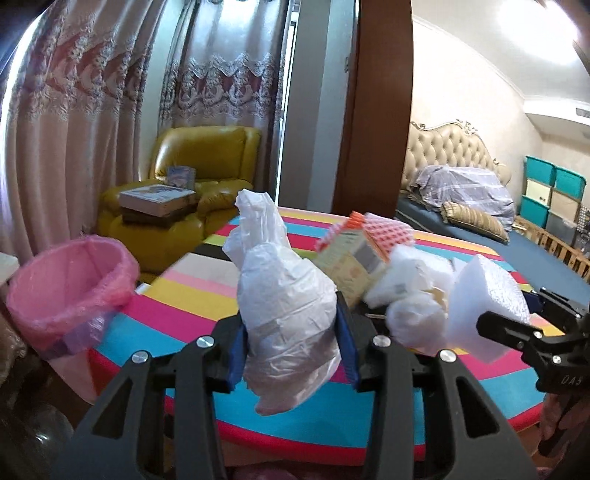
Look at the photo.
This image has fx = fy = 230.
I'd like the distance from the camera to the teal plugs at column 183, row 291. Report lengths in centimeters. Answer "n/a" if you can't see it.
n/a

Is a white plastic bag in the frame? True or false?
True.

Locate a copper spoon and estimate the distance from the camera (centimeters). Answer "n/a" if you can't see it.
n/a

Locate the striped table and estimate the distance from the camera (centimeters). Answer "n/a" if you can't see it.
column 177, row 295, 26.4 cm

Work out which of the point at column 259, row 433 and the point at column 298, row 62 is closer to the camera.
The point at column 259, row 433 is closest.

